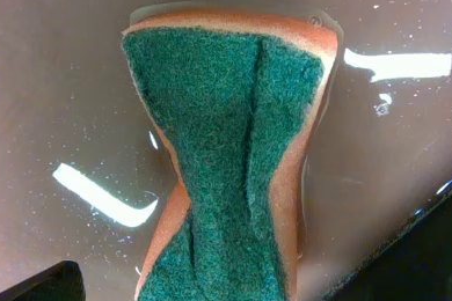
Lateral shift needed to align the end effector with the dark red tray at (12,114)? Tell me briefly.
Should be 3.0 inches to the left.
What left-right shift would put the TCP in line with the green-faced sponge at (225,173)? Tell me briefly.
0.4 inches to the left.
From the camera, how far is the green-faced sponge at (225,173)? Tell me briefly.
Roughly 3.8 inches.
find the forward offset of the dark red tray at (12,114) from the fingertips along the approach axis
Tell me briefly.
Estimated 1.4 inches.
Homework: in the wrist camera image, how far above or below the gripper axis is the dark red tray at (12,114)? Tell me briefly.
The dark red tray at (12,114) is 1.2 inches up.
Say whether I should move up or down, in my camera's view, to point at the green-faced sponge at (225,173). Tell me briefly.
Nudge it up.
